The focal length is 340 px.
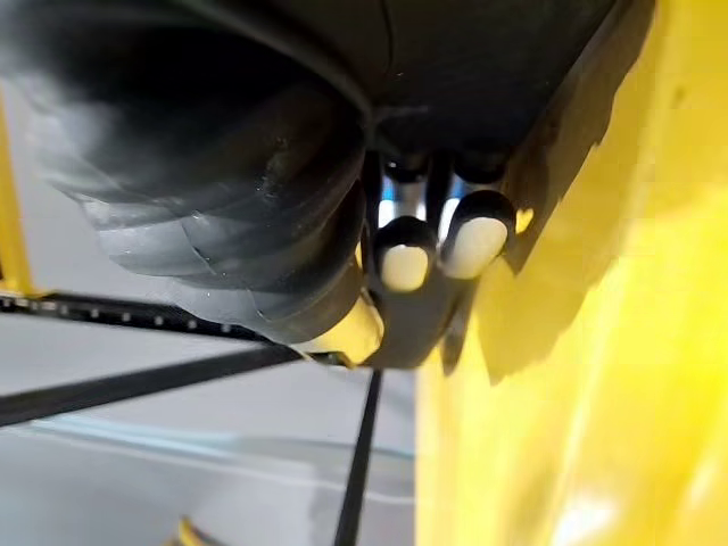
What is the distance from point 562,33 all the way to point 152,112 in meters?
0.074

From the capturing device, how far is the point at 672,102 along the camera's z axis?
0.095m

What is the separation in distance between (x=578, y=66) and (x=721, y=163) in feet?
0.166

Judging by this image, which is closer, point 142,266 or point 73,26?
point 73,26

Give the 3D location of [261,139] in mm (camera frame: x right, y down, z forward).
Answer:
(-13, -21, 49)

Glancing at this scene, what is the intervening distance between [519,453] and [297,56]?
0.568 ft

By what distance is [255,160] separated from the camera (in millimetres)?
50

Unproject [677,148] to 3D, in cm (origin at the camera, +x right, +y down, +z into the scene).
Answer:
(9.4, -4.1, 9.9)

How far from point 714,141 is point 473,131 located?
7.5 centimetres

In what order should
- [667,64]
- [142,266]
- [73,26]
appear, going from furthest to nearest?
[667,64] > [142,266] > [73,26]

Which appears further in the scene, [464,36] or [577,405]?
[577,405]

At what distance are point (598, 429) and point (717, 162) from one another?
0.097 m

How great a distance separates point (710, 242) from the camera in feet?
0.341

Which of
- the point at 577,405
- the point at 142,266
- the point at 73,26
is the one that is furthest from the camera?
the point at 577,405

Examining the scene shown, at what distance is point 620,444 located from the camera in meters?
0.128

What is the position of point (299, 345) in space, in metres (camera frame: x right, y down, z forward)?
(-0.015, 0.016, 0.096)

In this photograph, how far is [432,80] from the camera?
0.071 metres

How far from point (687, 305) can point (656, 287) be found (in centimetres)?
1.2

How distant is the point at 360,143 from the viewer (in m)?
0.068

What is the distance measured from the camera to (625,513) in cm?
13.1

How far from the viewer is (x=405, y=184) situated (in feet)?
0.323

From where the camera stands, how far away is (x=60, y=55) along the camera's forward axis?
0.121 ft
